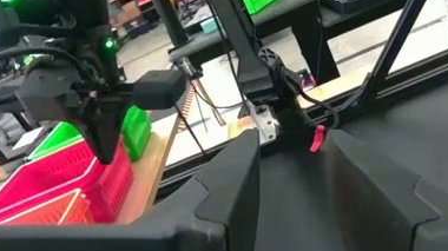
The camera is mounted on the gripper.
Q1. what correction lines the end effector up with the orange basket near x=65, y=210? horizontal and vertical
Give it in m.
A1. left by 0.213 m, down by 0.209 m

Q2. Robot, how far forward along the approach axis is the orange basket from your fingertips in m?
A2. 0.228 m

